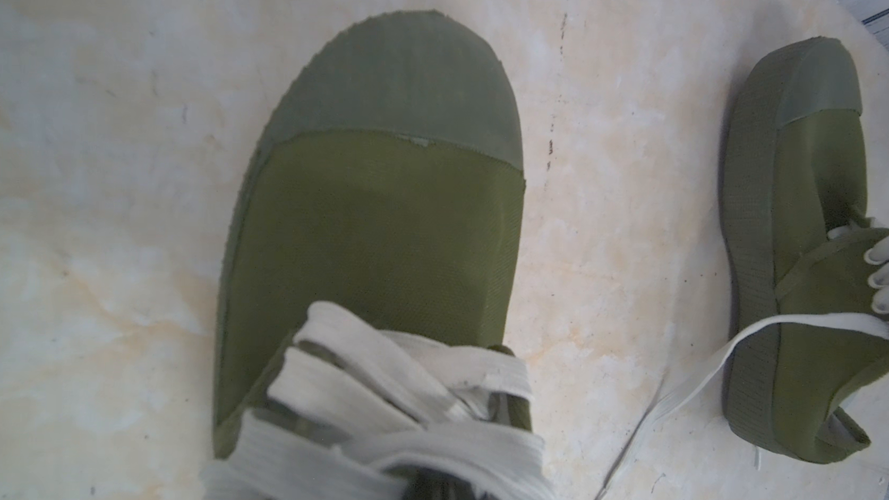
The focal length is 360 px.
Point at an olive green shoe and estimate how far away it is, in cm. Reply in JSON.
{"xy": [814, 263], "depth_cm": 20.0}
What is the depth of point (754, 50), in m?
0.231
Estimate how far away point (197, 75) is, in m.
0.115
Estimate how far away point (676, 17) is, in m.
0.198
